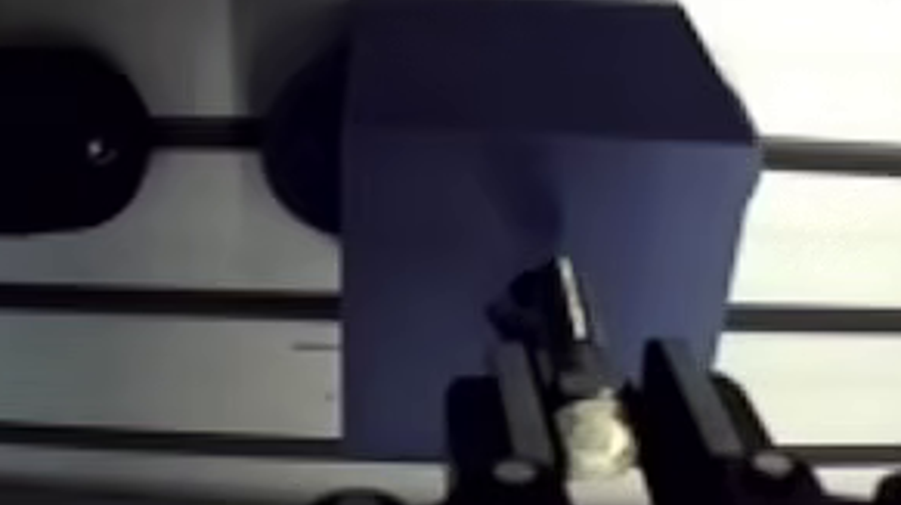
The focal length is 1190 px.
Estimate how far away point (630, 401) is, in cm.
17.8
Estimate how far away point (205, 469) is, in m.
0.35
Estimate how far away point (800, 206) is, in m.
0.29
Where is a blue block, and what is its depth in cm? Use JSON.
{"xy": [549, 137], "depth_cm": 20.7}
